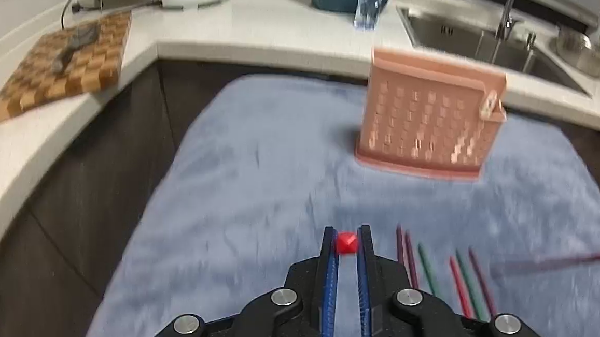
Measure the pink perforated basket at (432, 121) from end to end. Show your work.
Physical size: about 16.3 cm
Edge pixels: (424, 175), (444, 55)
Size in pixels = sqrt((444 - 424)^2 + (175 - 55)^2) = 122 px
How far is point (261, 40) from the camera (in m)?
0.595
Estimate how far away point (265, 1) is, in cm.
83.9
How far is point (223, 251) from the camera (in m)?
0.288
